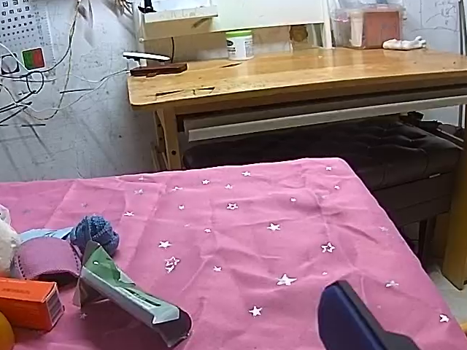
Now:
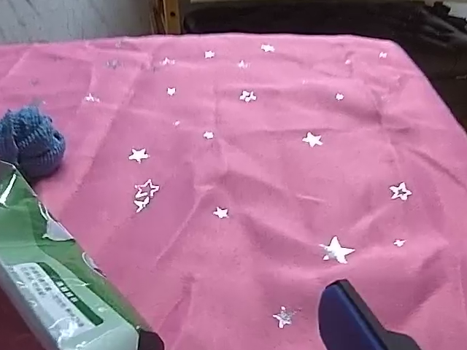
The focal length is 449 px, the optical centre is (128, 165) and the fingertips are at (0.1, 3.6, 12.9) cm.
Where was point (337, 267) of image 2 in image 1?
[286, 286]
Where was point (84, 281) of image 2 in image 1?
[149, 295]
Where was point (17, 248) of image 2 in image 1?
[109, 280]
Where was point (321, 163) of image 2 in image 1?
[279, 239]
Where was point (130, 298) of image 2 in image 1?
[173, 302]
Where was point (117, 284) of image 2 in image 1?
[161, 304]
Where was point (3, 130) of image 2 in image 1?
[82, 228]
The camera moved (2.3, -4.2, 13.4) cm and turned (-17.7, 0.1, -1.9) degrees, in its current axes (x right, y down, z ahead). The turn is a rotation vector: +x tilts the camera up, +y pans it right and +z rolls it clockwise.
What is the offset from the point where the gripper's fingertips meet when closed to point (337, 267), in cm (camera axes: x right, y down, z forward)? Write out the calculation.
In image 1: (286, 286)
Lens distortion: large, but it mostly cancels out here
With the camera's turn undone = (286, 286) rotated by (17.7, -0.1, 1.9) degrees = (278, 149)
Shift in y = 149 - 267 = -118 px
Pixels from centre = 149 - 165 = -16 px
Depth = (focal length * move down - pixels from centre * move ahead) / shift = (449 * (-4.2) - (-16) * 13.4) / (-118) = (-1885.8 - (-214.4)) / (-118) = -1671.4 / (-118) = 14.2 cm
Right of the camera ≈ 7.3 cm
Down from the camera ≈ 3.6 cm
From the fingertips = (right, down, depth) - fingertips = (7.3, 3.6, 14.2) - (0.1, 3.6, 12.9) = (7.2, 0.0, 1.3) cm
Between the fingers? no
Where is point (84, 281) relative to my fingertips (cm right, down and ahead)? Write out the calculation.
In image 1: (149, 295)
Lens distortion: small
With the camera's turn undone = (149, 295) rotated by (17.7, -0.1, 1.9) degrees = (146, 153)
Shift in y = 153 - 281 = -128 px
Pixels from centre = 153 - 165 = -12 px
Depth = (focal length * move down - pixels from centre * move ahead) / shift = (449 * (-4.2) - (-12) * 13.4) / (-128) = (-1885.8 - (-160.8)) / (-128) = -1725 / (-128) = 13.5 cm
Right of the camera = (x - centre x) * depth / focal length = (84 - 128) * 13.5 / 449 = -1.3 cm
Down from the camera = (y - centre y) * depth / focal length = (281 - 165) * 13.5 / 449 = 3.5 cm
From the fingertips = (right, down, depth) - fingertips = (-1.3, 3.5, 13.5) - (0.1, 3.6, 12.9) = (-1.4, -0.1, 0.6) cm
Between the fingers? maybe
